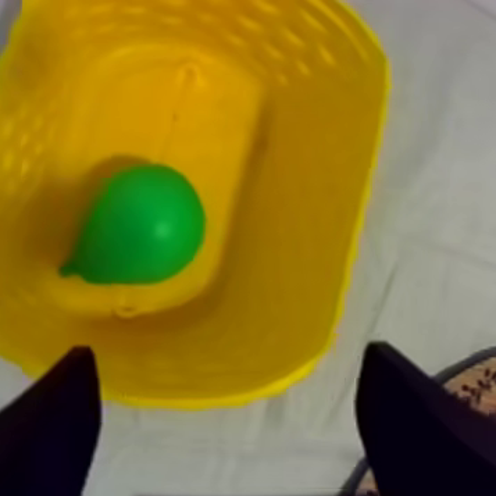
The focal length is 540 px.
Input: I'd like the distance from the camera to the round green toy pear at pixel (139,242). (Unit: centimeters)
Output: 31.3 centimeters
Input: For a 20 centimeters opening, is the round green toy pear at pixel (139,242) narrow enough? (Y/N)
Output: Y
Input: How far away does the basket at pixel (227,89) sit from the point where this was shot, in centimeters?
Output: 35.2 centimeters
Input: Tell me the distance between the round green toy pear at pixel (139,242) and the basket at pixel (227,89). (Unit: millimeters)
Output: 124 millimeters
